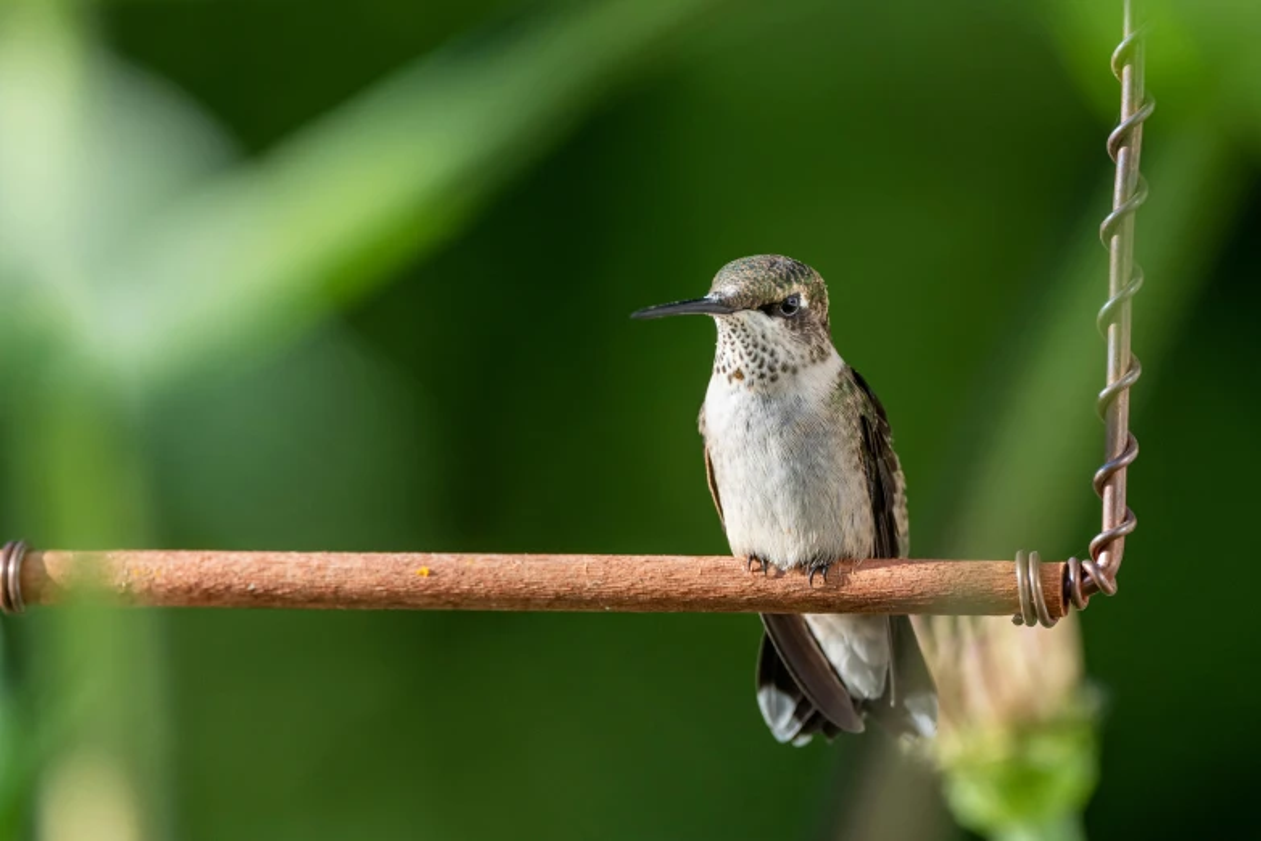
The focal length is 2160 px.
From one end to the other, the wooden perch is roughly 0.14 metres.
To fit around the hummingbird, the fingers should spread 0.03 metres.
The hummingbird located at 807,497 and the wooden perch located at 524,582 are 0.09 metres apart.
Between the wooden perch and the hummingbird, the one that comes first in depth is the wooden perch.
